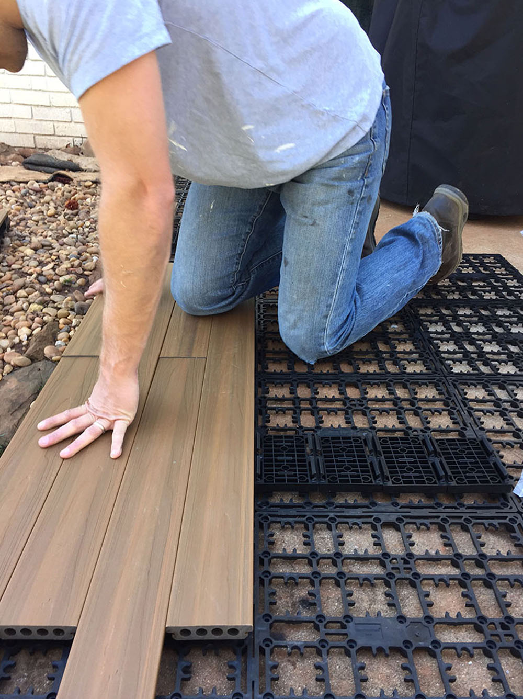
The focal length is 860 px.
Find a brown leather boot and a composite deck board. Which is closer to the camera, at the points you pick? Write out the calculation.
Brown leather boot: pixel (450, 226), depth ≈ 226.4 cm
Composite deck board: pixel (219, 492), depth ≈ 163.0 cm
Depths: 163.0 < 226.4
Closer to the camera: composite deck board
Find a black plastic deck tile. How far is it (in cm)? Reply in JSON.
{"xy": [387, 501], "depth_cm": 168.5}
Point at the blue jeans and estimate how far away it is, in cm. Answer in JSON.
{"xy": [305, 250], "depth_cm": 190.8}
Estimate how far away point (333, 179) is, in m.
1.83
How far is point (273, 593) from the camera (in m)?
1.50
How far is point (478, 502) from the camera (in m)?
1.69
